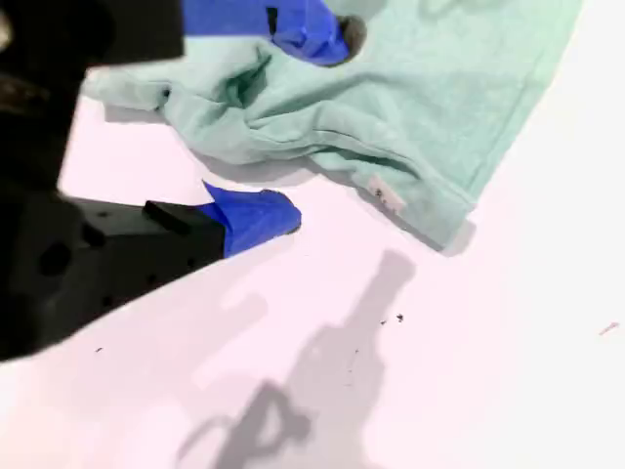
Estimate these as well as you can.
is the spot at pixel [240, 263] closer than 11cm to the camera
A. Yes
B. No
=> B. No
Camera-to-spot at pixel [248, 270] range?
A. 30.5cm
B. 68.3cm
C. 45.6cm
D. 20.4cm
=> D. 20.4cm
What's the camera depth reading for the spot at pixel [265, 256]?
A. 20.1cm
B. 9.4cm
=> A. 20.1cm
